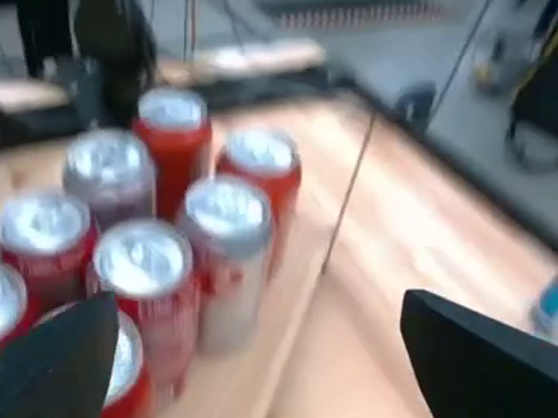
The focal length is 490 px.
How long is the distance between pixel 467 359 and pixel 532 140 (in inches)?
105.37

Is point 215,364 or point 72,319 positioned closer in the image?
point 72,319

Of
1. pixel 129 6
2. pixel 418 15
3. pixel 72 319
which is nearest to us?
pixel 72 319

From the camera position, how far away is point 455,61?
10.337 feet

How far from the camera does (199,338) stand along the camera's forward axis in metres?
0.345

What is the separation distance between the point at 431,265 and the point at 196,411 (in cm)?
31.3

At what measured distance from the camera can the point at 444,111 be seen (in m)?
2.624

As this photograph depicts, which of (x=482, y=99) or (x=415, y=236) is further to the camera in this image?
(x=482, y=99)

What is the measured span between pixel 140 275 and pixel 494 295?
1.314 ft

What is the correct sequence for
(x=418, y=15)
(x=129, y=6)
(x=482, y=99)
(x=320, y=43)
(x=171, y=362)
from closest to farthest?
(x=171, y=362) → (x=129, y=6) → (x=482, y=99) → (x=320, y=43) → (x=418, y=15)

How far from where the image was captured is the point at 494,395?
80 mm

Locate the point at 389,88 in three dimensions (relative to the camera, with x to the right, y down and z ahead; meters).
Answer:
(0.584, -0.644, 2.760)

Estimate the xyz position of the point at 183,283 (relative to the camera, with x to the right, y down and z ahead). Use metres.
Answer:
(-0.052, 0.040, 0.261)

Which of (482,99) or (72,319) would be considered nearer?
(72,319)

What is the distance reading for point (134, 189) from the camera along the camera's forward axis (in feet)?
1.065

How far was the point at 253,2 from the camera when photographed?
3517 mm

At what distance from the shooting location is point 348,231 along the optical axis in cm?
56.4

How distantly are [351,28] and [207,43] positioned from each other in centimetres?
103.4

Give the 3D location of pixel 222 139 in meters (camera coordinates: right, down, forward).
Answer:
(-0.078, -0.094, 0.668)

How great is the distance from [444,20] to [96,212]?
12.610 ft

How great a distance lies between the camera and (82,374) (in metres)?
0.081

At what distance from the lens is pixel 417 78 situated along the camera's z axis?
2902 mm

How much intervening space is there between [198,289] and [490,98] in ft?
9.351
